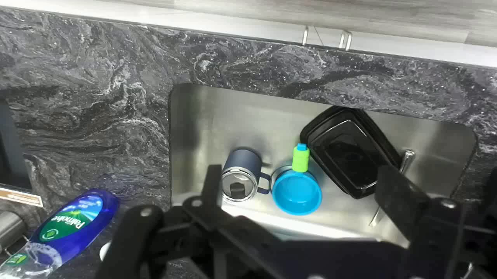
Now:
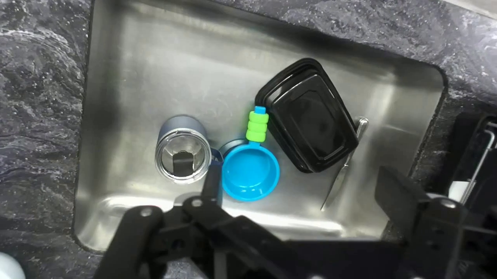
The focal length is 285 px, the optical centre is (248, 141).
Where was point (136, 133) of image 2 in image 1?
[212, 160]
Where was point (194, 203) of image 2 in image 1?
on the gripper
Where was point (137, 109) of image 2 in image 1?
[211, 144]
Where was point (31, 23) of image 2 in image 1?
[138, 115]
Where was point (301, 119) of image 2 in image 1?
[336, 156]
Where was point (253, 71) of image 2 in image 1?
[296, 114]
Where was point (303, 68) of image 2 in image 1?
[339, 111]
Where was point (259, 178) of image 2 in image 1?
[306, 197]
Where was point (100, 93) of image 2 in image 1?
[185, 138]
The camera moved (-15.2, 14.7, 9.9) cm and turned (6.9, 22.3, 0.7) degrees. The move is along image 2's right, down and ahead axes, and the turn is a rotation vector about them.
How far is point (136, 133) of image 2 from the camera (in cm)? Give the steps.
In image 1: (212, 160)
Lens distortion: small
Corrected for the turn = (212, 160) rotated by (-6.9, -22.3, -0.7) degrees = (85, 202)
Disparity in y = 202 - 133 = 69 px
Pixels from centre = 202 - 141 = 61 px
Depth = (focal length * move down - pixels from centre * move ahead) / disparity = (285 * 14.7 - 61 * 9.9) / 69 = (4189.5 - 603.9) / 69 = 3585.6 / 69 = 52.0 cm
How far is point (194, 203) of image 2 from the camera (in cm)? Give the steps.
In image 1: it moves with the camera, so can't triangulate
Estimated depth: about 11.4 cm
